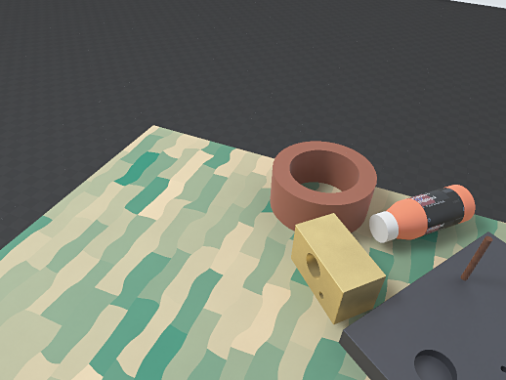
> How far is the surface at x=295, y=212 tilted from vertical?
approximately 0°
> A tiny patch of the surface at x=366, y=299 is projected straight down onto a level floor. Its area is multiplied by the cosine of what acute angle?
approximately 90°
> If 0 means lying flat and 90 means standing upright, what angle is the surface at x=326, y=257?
approximately 1°
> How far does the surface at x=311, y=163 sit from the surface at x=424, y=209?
approximately 13.7 centimetres
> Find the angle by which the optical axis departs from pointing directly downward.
approximately 50°
